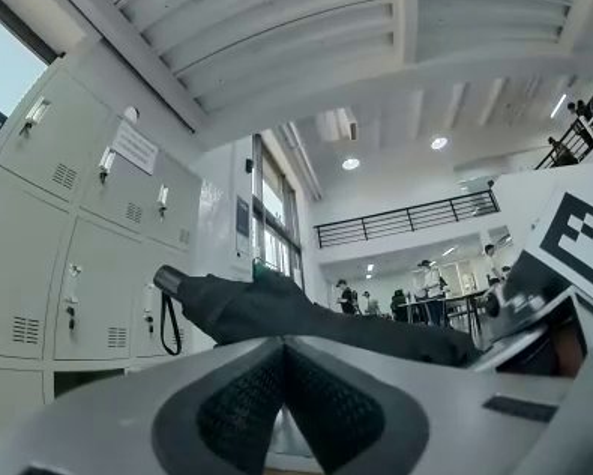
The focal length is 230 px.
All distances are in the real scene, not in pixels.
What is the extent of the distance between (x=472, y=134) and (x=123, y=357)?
8.059 meters

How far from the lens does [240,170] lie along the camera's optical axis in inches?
108.03

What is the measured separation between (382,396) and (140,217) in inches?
37.24

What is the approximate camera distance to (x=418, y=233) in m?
6.146

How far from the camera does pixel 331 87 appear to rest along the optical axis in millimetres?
1497

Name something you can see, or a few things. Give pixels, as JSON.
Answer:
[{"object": "umbrella", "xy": [301, 314]}]

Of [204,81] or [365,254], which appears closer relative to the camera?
[204,81]

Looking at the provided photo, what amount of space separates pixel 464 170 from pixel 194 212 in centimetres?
753.9

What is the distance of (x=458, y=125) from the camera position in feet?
16.271

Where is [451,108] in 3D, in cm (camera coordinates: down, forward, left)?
(-307.6, 448.8, -384.2)

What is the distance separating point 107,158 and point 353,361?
93.6 cm

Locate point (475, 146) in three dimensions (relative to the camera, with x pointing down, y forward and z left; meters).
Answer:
(-2.528, 5.329, -5.197)

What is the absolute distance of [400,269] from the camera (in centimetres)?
630.7

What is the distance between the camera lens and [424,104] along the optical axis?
4.428 m

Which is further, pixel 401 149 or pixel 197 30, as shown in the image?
pixel 401 149

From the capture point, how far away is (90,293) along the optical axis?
0.526 m

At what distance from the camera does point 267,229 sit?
13.487 feet

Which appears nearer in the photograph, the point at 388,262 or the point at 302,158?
the point at 302,158
